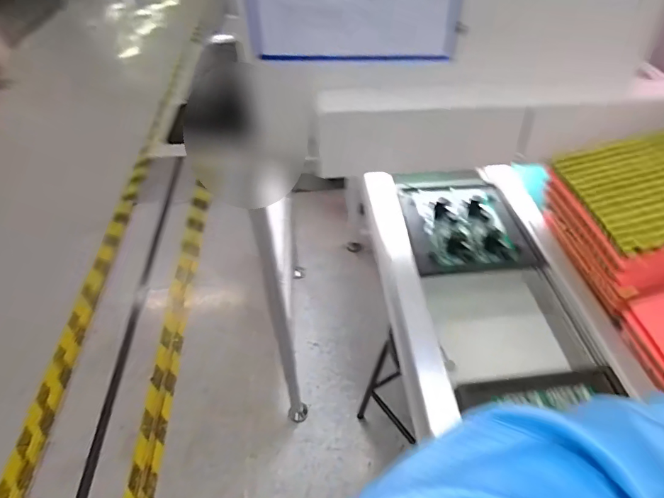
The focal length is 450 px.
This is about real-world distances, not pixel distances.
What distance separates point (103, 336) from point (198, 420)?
1.829 feet

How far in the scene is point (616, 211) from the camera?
636mm

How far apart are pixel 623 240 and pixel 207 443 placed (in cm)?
125.6

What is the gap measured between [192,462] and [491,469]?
1291mm

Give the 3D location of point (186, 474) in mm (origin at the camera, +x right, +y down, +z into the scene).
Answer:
(-397, 635, 1306)

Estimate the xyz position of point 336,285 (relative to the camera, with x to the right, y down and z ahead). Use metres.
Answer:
(0.030, 0.147, 1.774)

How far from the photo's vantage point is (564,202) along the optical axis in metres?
0.726

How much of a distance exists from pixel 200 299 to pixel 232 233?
293 mm

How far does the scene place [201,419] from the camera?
1451 millimetres

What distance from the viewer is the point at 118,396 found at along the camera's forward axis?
4.957 feet

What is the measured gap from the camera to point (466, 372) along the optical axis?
0.739 metres

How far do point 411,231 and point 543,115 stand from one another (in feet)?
1.002

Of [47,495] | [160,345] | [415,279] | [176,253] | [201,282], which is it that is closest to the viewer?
[415,279]

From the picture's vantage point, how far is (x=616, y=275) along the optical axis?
61.3 cm

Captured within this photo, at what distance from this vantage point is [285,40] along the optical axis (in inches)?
31.20

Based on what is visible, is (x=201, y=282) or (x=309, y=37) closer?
(x=309, y=37)

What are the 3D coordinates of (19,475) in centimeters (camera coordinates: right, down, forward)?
(-82.2, 61.2, 131.1)

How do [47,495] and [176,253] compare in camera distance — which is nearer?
[47,495]

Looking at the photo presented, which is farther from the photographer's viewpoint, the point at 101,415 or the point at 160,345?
the point at 160,345

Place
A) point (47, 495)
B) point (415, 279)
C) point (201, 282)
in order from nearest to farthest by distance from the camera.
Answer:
1. point (415, 279)
2. point (47, 495)
3. point (201, 282)

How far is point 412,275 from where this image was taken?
2.526 feet

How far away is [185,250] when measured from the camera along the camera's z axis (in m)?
2.065

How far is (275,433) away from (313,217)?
853mm
